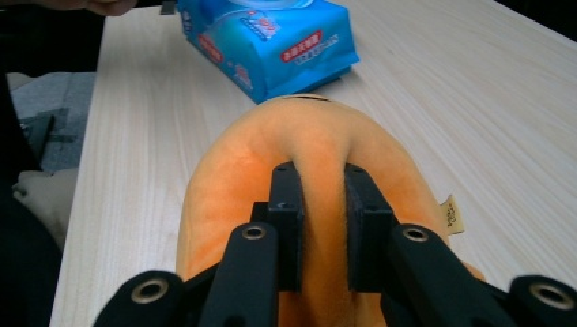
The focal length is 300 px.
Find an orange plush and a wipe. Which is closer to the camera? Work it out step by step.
Orange plush: pixel (304, 130), depth ≈ 9.8 cm
Wipe: pixel (276, 44), depth ≈ 25.4 cm
Comparison: 9.8 < 25.4
Closer: orange plush
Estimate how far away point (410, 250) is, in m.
0.062
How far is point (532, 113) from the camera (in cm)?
29.2
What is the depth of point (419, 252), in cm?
6.1
